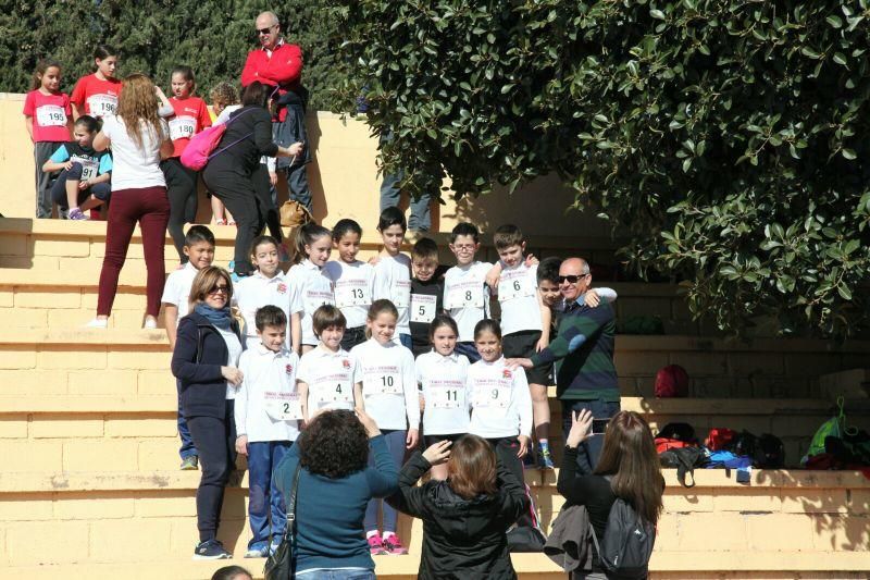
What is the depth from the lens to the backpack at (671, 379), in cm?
1171.1
